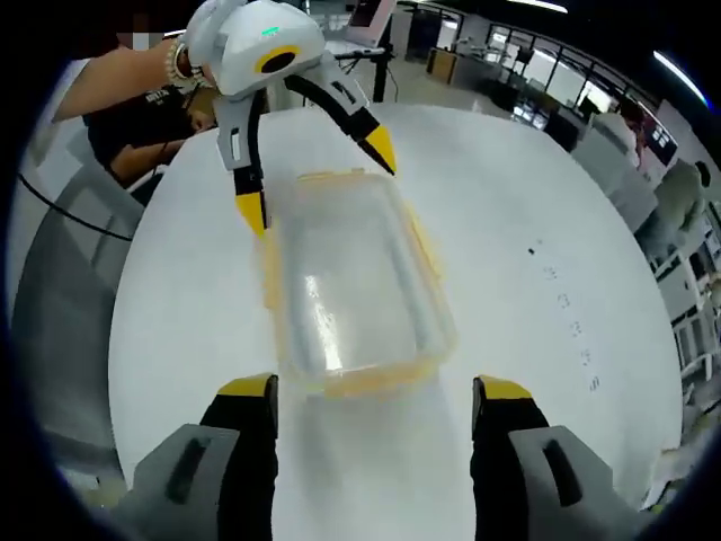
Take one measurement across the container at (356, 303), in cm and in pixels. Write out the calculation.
Actual size: about 17.4 cm
Opposite edges: (266, 300), (433, 265)
Size in the image = sqrt((433 - 266)^2 + (300 - 265)^2) = 171 px
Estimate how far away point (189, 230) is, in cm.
25.0
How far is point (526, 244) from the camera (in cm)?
28.3
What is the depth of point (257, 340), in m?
0.194
